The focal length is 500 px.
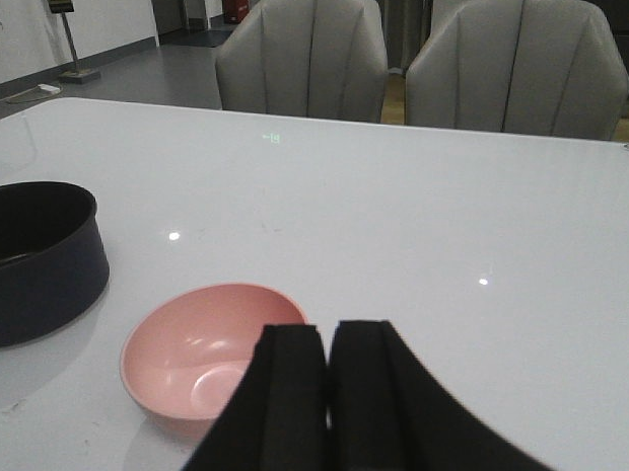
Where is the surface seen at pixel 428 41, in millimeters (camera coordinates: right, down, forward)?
(276, -471, 1204)

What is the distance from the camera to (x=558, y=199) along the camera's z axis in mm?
647

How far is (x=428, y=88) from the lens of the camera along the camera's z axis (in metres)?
1.197

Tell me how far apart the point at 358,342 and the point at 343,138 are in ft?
2.534

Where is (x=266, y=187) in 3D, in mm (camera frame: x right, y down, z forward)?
(-68, -67, 699)

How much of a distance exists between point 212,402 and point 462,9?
1.149 m

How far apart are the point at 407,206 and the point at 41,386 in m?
0.442

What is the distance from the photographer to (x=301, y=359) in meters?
0.098

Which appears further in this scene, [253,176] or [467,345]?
[253,176]

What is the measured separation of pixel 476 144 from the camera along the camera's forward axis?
80.9 cm

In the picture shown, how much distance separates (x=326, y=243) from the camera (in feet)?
1.886

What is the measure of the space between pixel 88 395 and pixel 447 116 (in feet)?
3.536

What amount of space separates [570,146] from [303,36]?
0.841m

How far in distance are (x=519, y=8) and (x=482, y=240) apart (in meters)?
0.874

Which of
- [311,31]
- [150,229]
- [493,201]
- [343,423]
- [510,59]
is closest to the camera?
[343,423]

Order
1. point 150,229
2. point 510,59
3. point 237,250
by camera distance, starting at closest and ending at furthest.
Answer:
point 237,250 < point 150,229 < point 510,59

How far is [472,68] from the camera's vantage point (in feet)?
4.002

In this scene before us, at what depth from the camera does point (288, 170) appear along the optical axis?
0.746 meters

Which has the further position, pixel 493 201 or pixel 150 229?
pixel 493 201

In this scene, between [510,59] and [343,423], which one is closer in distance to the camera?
[343,423]

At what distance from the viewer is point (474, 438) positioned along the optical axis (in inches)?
2.89

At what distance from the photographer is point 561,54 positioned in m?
1.139

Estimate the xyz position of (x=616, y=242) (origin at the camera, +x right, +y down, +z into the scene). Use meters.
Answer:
(0.336, 0.008, 0.560)
